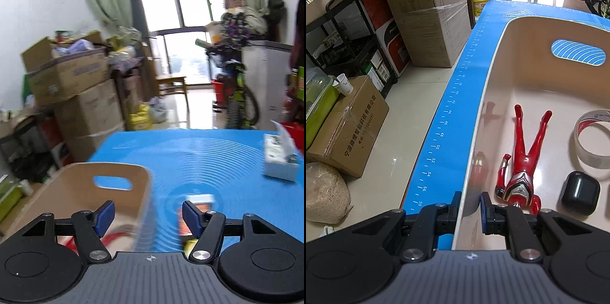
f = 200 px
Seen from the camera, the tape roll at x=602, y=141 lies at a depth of 218 mm.
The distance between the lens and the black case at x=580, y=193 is 177 mm.
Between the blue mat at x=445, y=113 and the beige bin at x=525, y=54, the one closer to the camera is the beige bin.
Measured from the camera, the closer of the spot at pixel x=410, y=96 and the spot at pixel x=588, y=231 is the spot at pixel x=588, y=231.
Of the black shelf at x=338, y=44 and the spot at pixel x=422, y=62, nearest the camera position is the black shelf at x=338, y=44.
